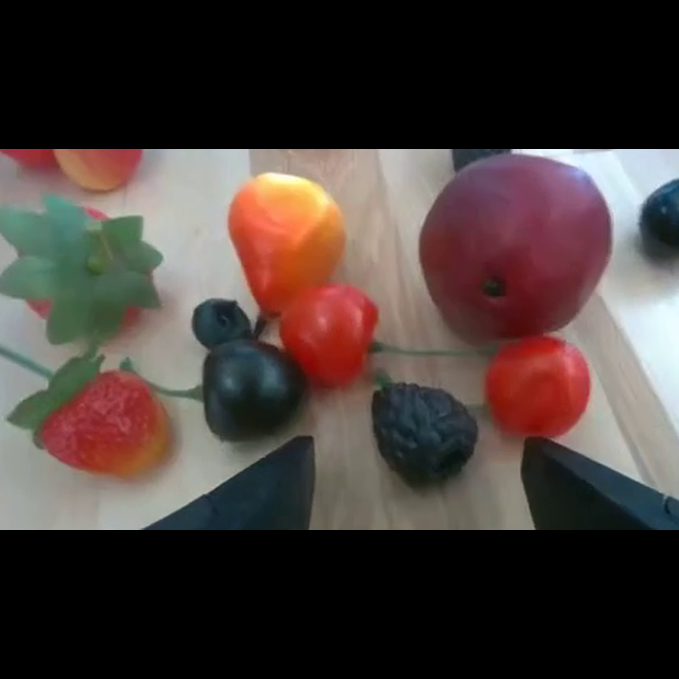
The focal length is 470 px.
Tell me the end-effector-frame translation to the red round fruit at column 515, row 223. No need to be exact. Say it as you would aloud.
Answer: two centimetres to the right; five centimetres up; one centimetre forward
